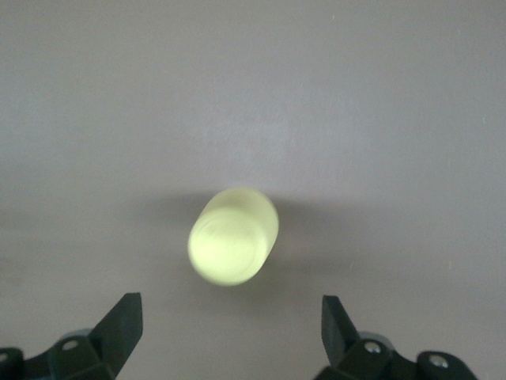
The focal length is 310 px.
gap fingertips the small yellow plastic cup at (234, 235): 6.0 cm
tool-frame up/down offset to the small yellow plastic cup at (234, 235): up by 2.2 cm
